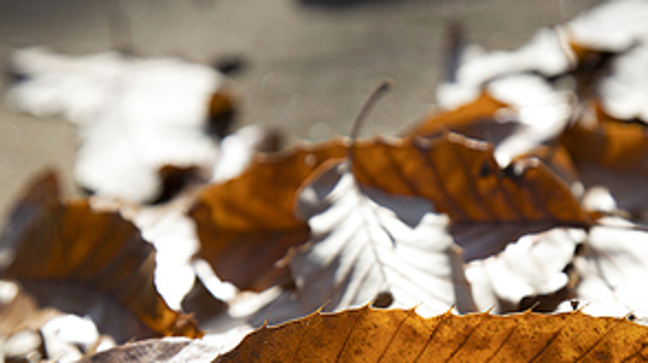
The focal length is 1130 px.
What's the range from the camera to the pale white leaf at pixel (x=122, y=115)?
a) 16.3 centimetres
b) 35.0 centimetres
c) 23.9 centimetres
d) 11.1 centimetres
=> b) 35.0 centimetres
